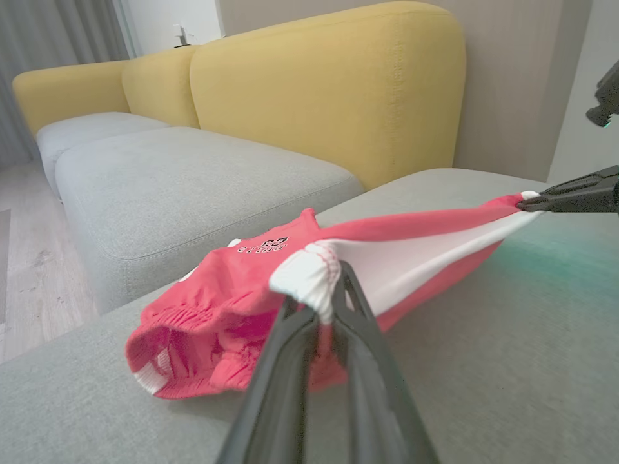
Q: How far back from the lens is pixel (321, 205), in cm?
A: approximately 65.4 cm
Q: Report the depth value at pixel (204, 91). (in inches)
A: approximately 52.6 in
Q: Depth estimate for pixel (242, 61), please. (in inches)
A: approximately 41.5 in
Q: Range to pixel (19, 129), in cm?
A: approximately 260.2 cm
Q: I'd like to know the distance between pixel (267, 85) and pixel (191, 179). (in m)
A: approximately 0.473 m
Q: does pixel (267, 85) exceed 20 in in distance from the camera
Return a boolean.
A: true
